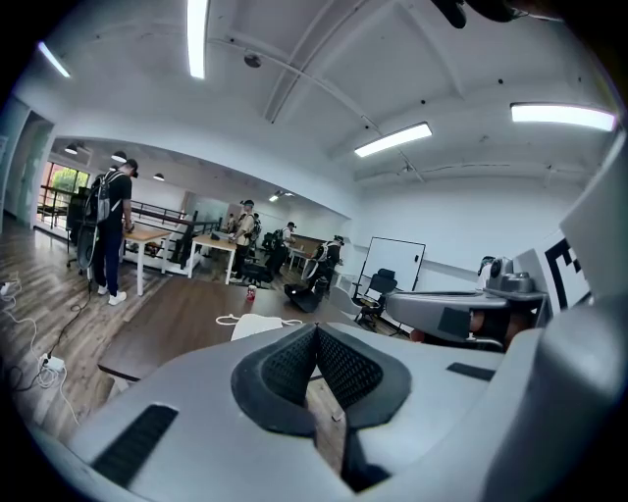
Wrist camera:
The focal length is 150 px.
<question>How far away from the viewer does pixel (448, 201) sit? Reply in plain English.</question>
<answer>The depth at pixel (448, 201) is 6.7 feet.</answer>
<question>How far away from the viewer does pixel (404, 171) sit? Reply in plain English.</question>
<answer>The depth at pixel (404, 171) is 7.0 feet.</answer>
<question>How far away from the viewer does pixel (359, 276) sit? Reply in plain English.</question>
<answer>The depth at pixel (359, 276) is 11.3 feet.</answer>
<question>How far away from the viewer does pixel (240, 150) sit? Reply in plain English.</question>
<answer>The depth at pixel (240, 150) is 7.3 feet.</answer>
